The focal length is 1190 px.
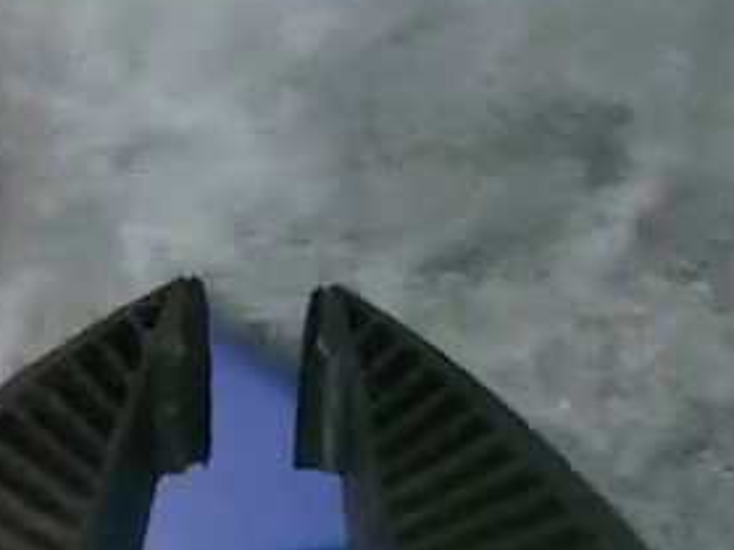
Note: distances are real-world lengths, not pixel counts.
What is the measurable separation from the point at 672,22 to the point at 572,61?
0.013 metres

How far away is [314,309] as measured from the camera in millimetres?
133

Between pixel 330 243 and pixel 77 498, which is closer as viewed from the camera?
pixel 77 498

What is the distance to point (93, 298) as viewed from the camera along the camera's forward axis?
158mm

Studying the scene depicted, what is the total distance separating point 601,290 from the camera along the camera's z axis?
0.159 metres

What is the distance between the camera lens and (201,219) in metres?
0.156

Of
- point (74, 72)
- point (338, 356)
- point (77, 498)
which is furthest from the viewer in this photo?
point (74, 72)

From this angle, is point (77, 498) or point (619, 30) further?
point (619, 30)

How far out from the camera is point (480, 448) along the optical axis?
0.109 metres

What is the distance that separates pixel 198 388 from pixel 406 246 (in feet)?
0.143

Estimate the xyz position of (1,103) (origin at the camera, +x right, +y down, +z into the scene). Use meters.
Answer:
(-0.048, -0.022, 0.153)

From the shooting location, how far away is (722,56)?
154 millimetres

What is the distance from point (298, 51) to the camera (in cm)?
15.3

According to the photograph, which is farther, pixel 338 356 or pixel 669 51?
pixel 669 51

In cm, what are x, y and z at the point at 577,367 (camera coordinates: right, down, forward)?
(2.7, 1.2, 16.1)

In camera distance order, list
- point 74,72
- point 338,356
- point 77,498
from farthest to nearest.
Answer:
1. point 74,72
2. point 338,356
3. point 77,498

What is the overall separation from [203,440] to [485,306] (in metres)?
0.048

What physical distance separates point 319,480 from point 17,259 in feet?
0.161

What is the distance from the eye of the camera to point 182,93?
0.503 feet

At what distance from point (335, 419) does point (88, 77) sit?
0.196 feet

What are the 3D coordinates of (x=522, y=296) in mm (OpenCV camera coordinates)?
(20, 3, 159)

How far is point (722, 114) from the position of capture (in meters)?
0.155

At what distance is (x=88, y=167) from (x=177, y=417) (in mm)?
49
